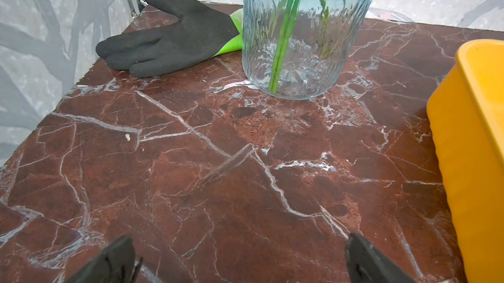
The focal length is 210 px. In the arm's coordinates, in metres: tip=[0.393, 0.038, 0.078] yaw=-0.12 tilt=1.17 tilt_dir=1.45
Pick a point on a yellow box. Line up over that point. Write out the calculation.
Yellow box: at (485, 105)
Where the gripper would land: (238, 270)
Error right in the image ≈ 0.179 m
Error up in the image ≈ 0.085 m
Image right, in the arm's axes = (cos(yaw), sin(yaw)) = (cos(-0.12), sin(-0.12)) = (0.993, -0.120)
Image up, in the arm's axes = (-sin(yaw), cos(yaw)) = (0.120, 0.993)
Move = error right · image right + error up · image up = 0.179 · (0.993, -0.120) + 0.085 · (0.120, 0.993) = (0.188, 0.063) m
Goal = tip + move = (0.393, 0.038) + (0.188, 0.063) = (0.581, 0.101) m
Length of the move = √(0.188² + 0.063²) = 0.198 m
Lined up before moving (within 0.02 m)? 0.198 ≥ 0.02, so no
